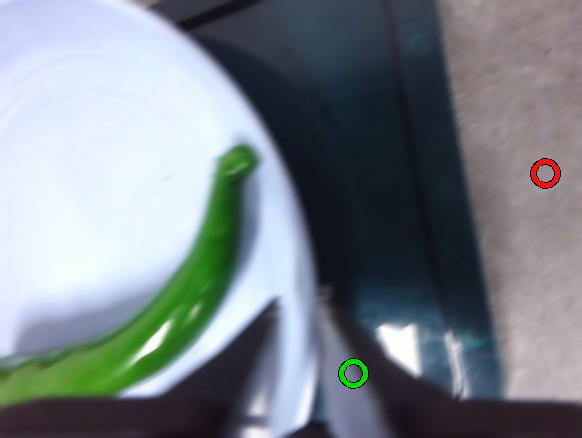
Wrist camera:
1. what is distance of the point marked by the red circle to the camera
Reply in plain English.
The image puts the point marked by the red circle at a depth of 13.0 cm.
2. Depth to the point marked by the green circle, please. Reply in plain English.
From where the picture was taken, the point marked by the green circle is about 8.8 cm away.
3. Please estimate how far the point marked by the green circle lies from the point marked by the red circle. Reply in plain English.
The Euclidean distance from the point marked by the green circle to the point marked by the red circle measures 8.5 cm.
